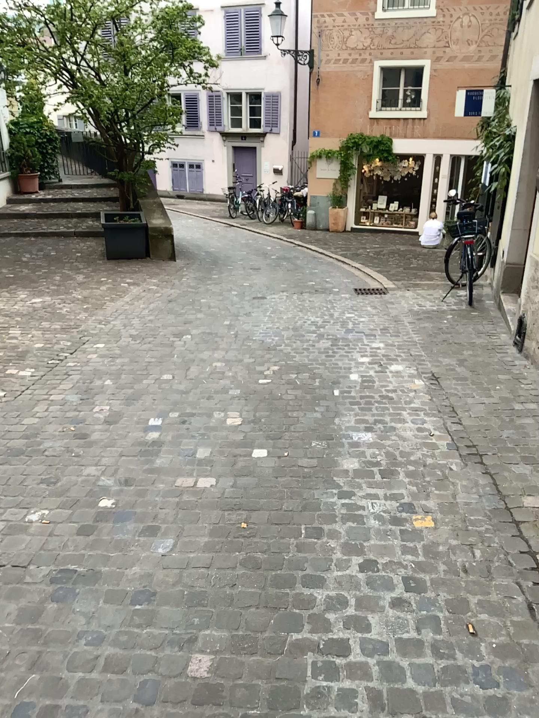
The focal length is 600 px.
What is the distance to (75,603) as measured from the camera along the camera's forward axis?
7.06 ft

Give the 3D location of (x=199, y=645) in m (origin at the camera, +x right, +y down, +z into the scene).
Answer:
(-0.23, 0.96, 1.96)

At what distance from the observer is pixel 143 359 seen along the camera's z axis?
15.7 feet

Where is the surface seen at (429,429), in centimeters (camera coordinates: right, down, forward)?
(94, 45, 349)

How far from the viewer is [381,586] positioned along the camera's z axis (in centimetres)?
220

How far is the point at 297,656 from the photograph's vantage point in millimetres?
1903

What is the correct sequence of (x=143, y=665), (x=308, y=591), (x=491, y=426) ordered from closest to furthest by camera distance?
(x=143, y=665)
(x=308, y=591)
(x=491, y=426)

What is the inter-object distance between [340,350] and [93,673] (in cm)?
342

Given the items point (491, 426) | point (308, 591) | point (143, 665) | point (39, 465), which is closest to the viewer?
point (143, 665)

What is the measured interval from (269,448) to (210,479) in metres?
0.44

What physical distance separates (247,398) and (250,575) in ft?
5.87

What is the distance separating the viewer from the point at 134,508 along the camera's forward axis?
274 cm

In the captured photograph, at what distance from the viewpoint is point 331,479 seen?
9.71ft

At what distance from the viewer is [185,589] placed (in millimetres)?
2211

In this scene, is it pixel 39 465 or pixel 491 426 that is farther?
pixel 491 426

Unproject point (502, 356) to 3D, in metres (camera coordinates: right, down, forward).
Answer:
(1.82, 0.04, 4.67)

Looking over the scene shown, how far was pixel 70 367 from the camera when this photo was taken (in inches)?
183

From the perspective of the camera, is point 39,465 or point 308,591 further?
point 39,465

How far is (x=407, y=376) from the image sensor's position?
4.33 metres

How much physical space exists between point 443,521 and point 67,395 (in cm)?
265

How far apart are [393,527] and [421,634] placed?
603mm

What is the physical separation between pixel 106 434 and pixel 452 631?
2.21 meters
